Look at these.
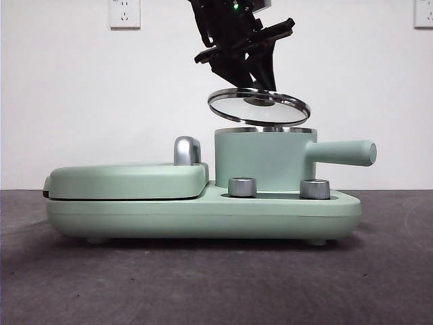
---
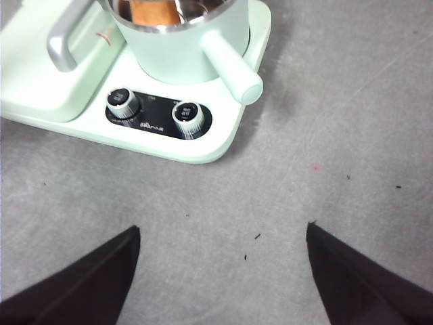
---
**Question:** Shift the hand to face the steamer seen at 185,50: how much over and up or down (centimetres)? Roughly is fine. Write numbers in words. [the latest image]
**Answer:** Left four centimetres, then up six centimetres.

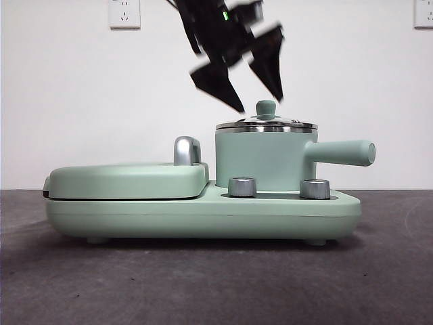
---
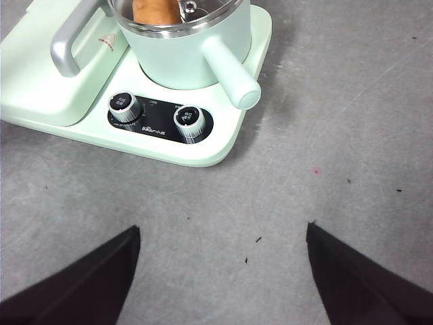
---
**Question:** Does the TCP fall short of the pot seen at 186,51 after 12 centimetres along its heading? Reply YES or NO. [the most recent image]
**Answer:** YES.

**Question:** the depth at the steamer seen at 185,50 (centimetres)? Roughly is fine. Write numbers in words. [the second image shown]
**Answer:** Thirty-two centimetres.

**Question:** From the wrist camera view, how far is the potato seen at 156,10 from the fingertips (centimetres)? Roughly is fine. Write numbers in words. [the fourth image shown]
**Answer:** Twenty-nine centimetres.

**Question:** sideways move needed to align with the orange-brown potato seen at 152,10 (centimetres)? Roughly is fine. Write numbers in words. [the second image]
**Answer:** Left seven centimetres.

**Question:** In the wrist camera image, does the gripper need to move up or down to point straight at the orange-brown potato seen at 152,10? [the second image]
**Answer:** Up.

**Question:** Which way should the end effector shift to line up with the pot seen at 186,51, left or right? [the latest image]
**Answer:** Left.

